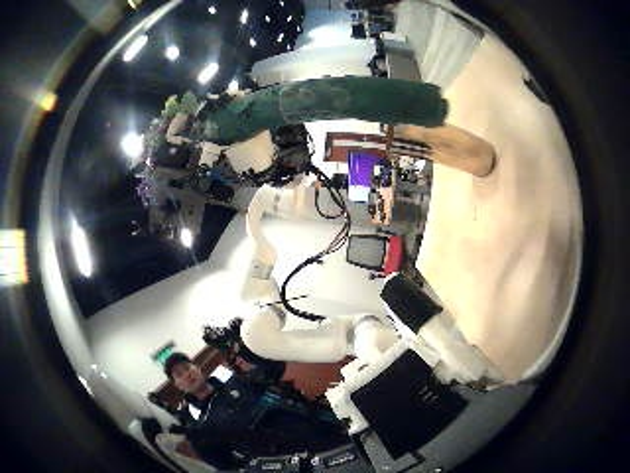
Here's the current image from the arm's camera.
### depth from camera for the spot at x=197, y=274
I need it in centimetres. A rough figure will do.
Approximately 243 centimetres.

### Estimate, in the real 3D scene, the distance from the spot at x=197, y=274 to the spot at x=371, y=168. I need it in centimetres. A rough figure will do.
Approximately 352 centimetres.

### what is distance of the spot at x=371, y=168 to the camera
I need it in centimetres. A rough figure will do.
Approximately 184 centimetres.

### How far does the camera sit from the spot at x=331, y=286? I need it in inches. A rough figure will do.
Approximately 86 inches.

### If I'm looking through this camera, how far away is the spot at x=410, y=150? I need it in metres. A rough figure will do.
Approximately 0.26 metres.

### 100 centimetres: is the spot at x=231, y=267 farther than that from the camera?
Yes.

